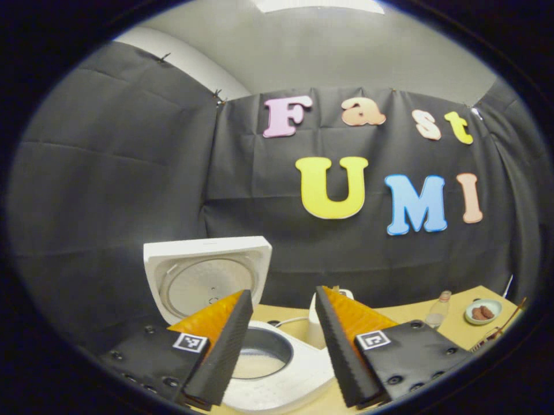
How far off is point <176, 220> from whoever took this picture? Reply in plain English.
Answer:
About 33.2 inches.
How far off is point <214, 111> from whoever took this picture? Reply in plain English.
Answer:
About 44.2 inches.
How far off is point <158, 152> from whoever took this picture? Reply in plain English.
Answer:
About 28.7 inches.
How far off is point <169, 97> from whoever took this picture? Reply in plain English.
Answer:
About 28.3 inches.
